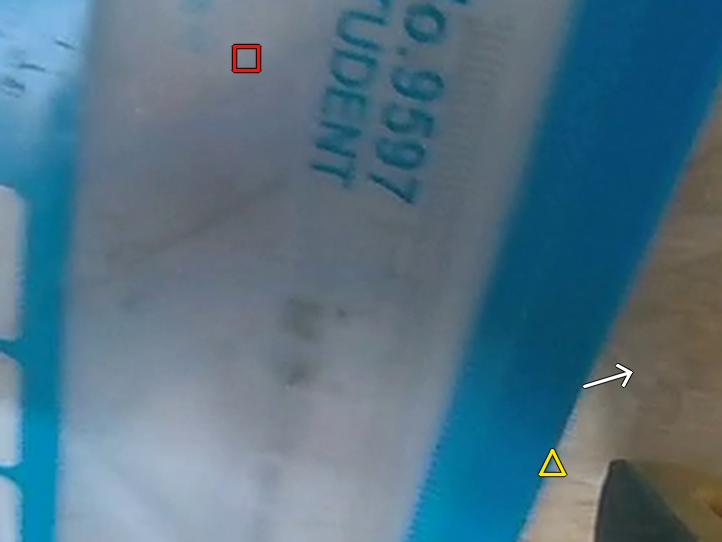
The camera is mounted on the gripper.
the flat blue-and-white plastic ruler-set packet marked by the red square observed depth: 8.3 centimetres
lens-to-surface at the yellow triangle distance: 10.4 centimetres
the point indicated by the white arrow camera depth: 9.5 centimetres
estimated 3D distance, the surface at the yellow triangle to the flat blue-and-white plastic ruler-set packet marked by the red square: 5.1 centimetres
